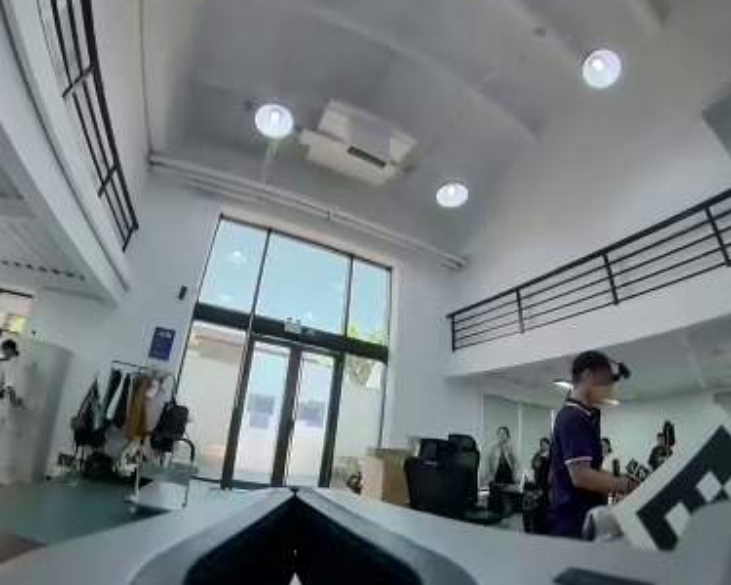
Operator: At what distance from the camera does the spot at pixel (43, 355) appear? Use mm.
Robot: 2155 mm.
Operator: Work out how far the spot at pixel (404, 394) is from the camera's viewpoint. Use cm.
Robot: 514.8 cm.
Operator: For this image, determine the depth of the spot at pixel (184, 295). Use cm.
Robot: 378.2 cm.
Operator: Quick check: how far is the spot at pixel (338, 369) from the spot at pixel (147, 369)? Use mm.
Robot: 3078 mm.
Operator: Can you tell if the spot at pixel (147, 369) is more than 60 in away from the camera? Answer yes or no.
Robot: Yes.
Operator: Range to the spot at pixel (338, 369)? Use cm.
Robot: 495.5 cm.
